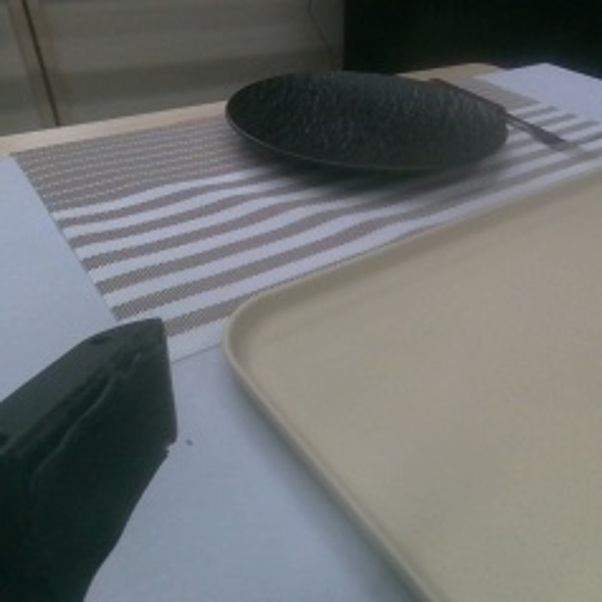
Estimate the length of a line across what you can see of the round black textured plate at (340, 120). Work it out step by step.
Actual size ≈ 20.5 cm
Edge pixels: (226, 109), (503, 134)
Size in the image = √((503 − 226)² + (134 − 109)²) = 278 px
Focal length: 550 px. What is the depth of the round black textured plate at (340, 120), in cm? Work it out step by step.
Depth = focal length × actual size / size in the image = 550 × 20.5 / 278 = 40.6 cm
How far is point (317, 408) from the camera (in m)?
0.20
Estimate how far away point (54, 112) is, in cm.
135.7
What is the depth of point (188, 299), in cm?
25.6
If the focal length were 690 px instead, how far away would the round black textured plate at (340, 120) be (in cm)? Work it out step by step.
Depth = focal length × actual size / size in the image = 690 × 20.5 / 278 = 50.9 cm
